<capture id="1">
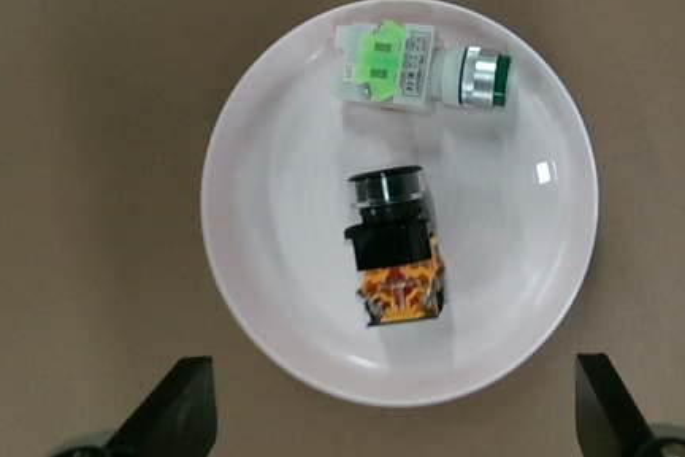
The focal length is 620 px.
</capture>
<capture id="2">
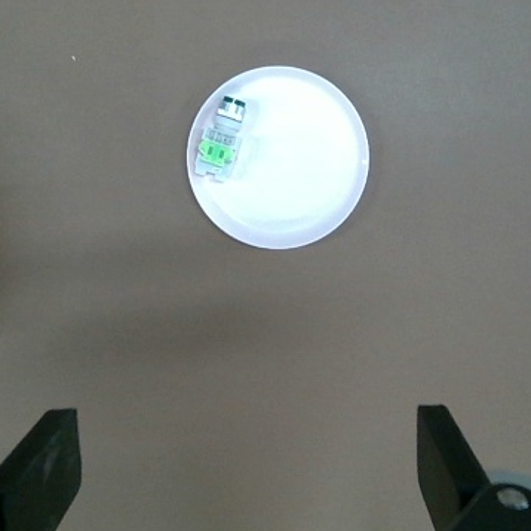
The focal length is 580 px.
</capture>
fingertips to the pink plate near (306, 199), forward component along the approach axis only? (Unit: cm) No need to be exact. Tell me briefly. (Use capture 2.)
Close to 43 cm.
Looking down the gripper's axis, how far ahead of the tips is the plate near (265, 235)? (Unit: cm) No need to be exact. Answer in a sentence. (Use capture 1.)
I'd say 14 cm.
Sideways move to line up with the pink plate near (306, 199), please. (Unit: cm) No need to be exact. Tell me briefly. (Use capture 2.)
3 cm right.
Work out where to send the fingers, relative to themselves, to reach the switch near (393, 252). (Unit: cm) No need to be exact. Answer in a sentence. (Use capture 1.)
Head 1 cm left, 0 cm up and 10 cm forward.
